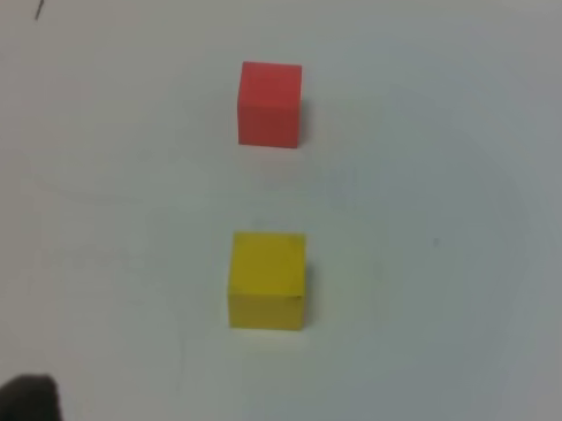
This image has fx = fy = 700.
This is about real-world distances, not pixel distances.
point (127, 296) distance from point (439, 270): 185 mm
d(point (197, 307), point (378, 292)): 106 mm
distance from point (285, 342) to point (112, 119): 211 mm
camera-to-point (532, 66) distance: 550 mm
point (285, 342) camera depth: 390 mm
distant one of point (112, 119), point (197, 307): Point (112, 119)
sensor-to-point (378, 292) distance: 412 mm
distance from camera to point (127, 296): 407 mm
